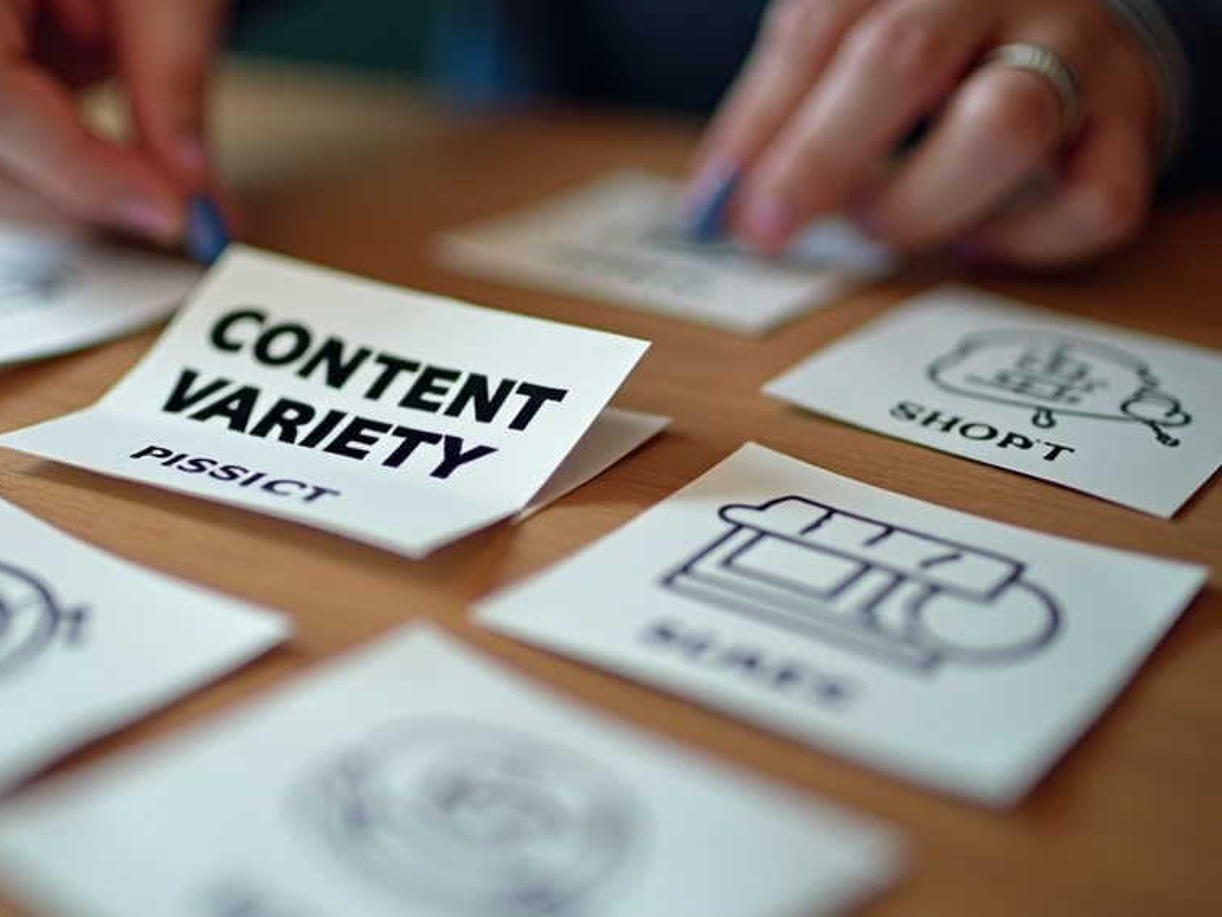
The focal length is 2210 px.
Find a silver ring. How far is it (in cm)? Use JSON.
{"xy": [1047, 74], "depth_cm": 41.4}
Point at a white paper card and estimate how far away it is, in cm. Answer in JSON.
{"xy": [859, 622], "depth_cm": 27.7}
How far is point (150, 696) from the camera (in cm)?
26.1
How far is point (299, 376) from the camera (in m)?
0.342
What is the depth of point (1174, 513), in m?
0.316
